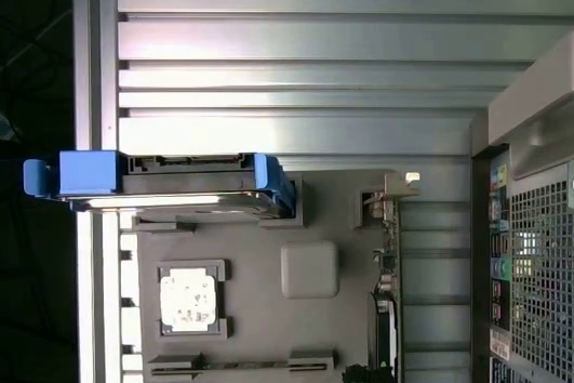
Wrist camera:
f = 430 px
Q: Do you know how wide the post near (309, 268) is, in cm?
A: around 2.9 cm
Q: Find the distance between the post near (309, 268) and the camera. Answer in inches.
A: around 8.4 in
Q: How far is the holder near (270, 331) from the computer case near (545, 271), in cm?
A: around 21.5 cm
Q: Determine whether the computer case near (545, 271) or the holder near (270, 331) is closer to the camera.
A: the computer case
